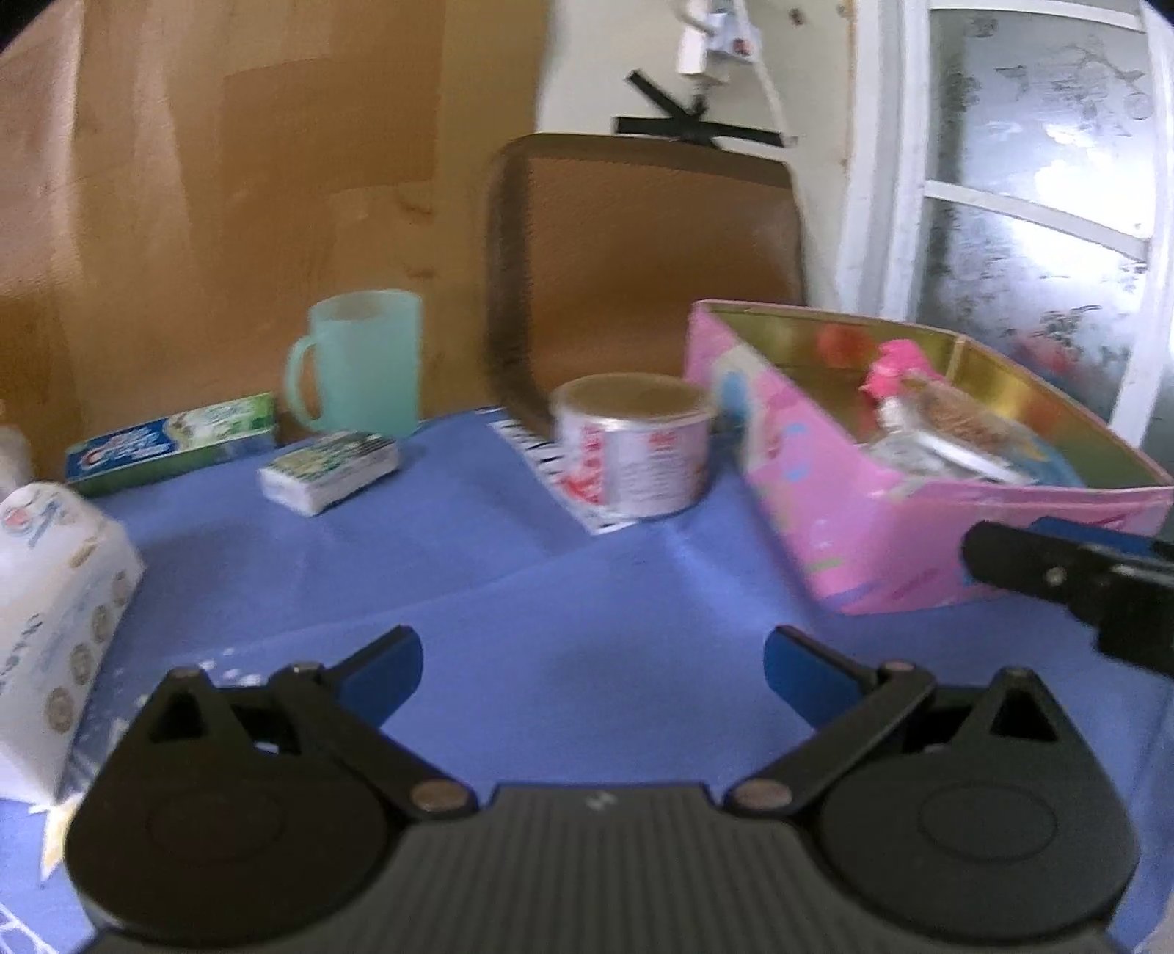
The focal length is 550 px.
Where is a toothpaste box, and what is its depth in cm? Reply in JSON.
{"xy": [173, 445], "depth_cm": 31.3}
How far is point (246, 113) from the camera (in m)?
0.272
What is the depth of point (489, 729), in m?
0.170
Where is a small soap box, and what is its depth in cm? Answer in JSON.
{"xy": [331, 470], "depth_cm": 28.0}
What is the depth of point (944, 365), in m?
0.471
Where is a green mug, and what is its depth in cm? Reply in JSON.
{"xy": [364, 364], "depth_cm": 33.8}
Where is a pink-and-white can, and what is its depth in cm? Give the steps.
Location: (635, 448)
Endpoints: (559, 447), (709, 447)
Size in the image = 709 - 559 = 150 px
Actual size: about 7.8 cm
Depth = focal length * actual size / size in the image = 550 * 7.8 / 150 = 28.6 cm
